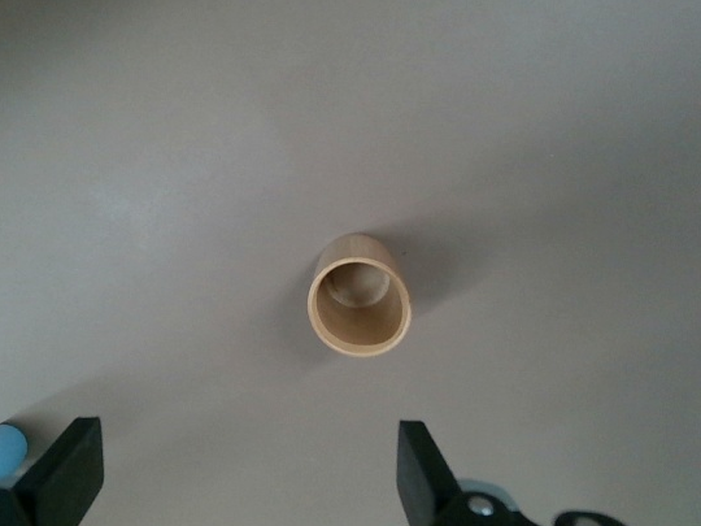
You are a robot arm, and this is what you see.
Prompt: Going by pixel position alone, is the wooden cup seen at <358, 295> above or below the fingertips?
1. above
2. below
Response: 1

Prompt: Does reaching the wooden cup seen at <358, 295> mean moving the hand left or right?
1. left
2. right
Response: 2

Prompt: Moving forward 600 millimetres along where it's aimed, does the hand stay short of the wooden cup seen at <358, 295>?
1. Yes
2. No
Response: 2

